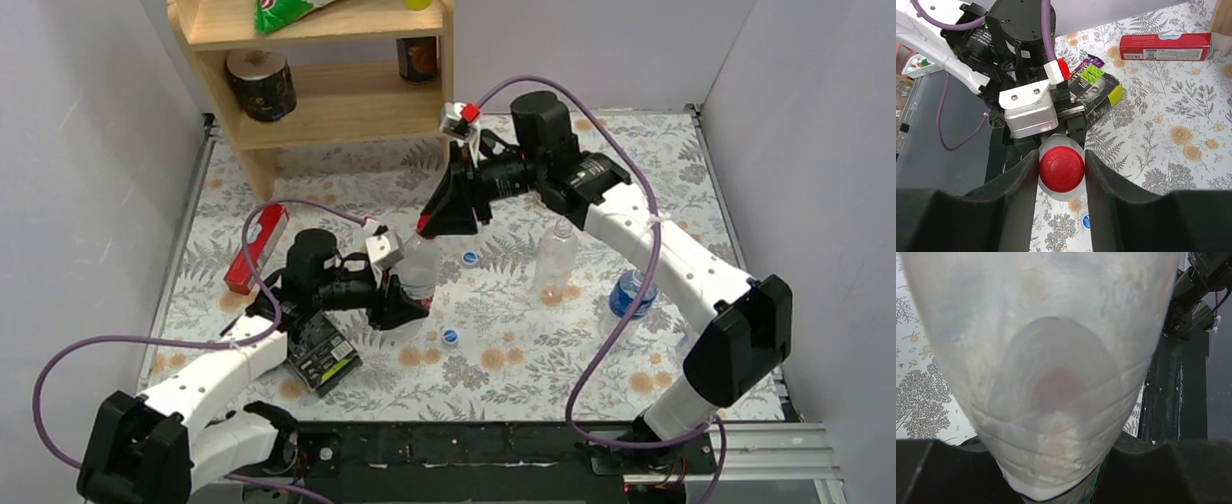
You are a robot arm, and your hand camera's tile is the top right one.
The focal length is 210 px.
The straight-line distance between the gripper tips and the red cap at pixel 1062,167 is 13 mm.
